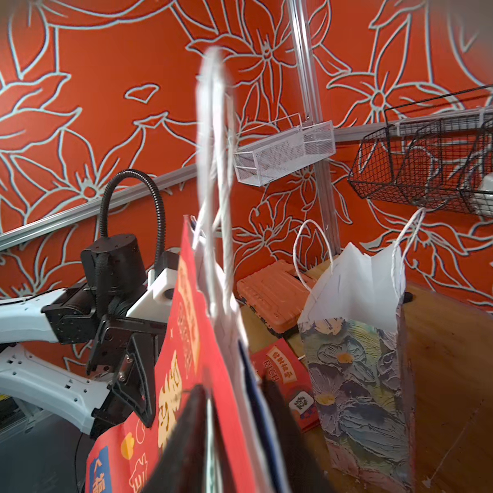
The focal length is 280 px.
the bag @ (353, 332) distance along gripper axis: 18.4 centimeters
the bag @ (353, 332) lateral position vs fingertips: right: 13.9 centimeters
